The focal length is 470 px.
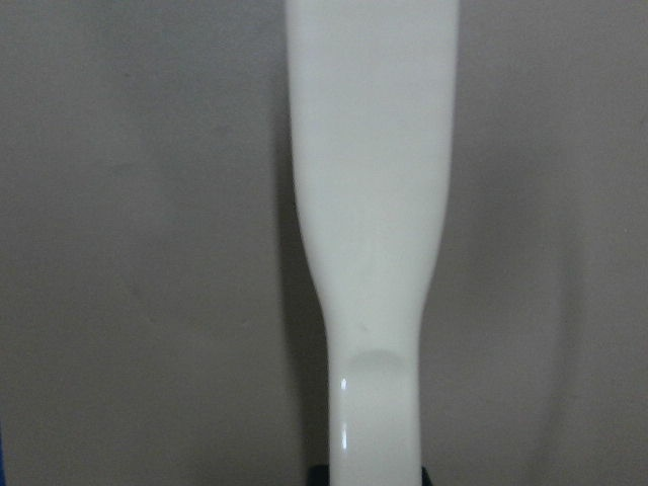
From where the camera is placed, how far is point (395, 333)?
13.9 centimetres

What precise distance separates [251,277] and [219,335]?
32 mm

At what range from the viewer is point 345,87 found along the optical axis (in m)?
0.13

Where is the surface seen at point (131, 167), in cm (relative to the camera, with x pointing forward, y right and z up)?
(21.5, -8.9, 3.4)

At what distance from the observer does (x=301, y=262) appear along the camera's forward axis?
0.22m

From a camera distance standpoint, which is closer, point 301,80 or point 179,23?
point 301,80

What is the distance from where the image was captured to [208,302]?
223 millimetres

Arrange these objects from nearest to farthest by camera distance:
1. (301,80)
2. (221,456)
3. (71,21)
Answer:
1. (301,80)
2. (71,21)
3. (221,456)

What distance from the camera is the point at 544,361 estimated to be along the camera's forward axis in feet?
0.76

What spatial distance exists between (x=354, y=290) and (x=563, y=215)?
13.9 cm

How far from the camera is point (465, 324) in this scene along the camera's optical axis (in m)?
0.23

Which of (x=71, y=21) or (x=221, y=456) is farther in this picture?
(x=221, y=456)

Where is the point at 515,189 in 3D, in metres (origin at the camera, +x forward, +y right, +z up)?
(0.223, 0.091, 0.025)

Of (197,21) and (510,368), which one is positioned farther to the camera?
(510,368)

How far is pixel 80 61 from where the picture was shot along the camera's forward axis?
0.21 meters

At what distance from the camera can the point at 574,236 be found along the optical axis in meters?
0.23

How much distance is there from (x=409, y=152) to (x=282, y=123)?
0.09 metres

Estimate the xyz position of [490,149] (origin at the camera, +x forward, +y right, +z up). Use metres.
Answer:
(0.220, 0.078, 0.043)

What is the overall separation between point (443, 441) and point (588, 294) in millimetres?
102

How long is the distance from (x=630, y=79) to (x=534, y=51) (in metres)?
0.05

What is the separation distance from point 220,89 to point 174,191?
0.05m

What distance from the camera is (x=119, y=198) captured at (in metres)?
0.22

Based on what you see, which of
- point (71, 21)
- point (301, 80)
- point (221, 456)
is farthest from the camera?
point (221, 456)
